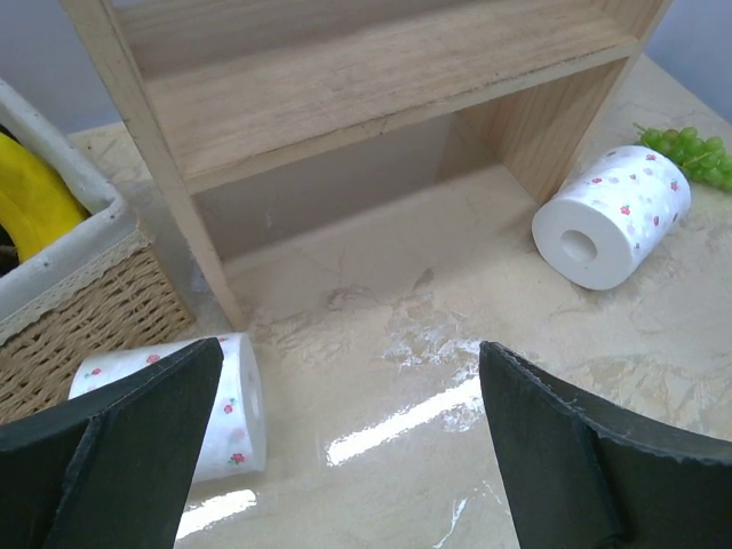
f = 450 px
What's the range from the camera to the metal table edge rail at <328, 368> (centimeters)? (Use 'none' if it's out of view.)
none
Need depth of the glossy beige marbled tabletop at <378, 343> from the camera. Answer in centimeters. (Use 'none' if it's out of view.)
44.4 cm
